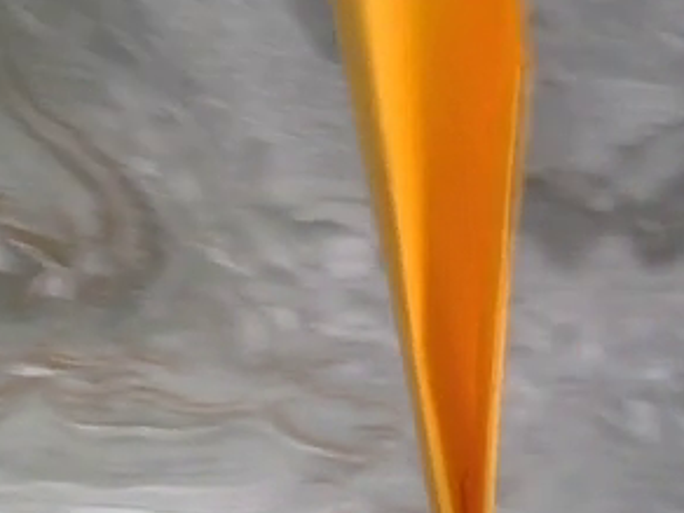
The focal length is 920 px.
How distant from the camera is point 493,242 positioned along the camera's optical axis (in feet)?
0.282

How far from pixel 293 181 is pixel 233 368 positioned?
0.212 feet

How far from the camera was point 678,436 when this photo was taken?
0.504m

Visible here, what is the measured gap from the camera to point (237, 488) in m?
0.277

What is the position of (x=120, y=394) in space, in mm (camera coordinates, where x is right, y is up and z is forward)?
(-58, -37, 252)

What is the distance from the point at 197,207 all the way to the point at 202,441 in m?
0.068

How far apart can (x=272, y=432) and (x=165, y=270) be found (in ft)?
0.204

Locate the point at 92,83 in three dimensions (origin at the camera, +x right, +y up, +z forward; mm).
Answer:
(-64, 45, 254)

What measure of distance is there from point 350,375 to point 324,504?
44 millimetres

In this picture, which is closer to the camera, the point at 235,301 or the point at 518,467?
the point at 235,301

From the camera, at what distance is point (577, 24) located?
44.7 centimetres

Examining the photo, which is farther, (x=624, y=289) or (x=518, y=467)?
(x=624, y=289)

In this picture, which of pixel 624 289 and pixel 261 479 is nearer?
pixel 261 479

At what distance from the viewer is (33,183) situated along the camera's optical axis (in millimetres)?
240

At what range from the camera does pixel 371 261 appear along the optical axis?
0.327 meters

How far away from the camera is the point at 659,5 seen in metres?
0.518

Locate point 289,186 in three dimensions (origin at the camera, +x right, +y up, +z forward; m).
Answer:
(-0.016, 0.022, 0.302)

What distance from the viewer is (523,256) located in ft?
1.306

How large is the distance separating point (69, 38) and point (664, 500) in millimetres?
391

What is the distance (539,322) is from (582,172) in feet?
0.273

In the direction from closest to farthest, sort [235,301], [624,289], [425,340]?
[425,340] → [235,301] → [624,289]

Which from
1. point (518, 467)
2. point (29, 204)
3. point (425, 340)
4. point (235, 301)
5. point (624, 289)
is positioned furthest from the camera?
point (624, 289)

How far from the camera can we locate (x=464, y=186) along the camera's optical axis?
85 millimetres
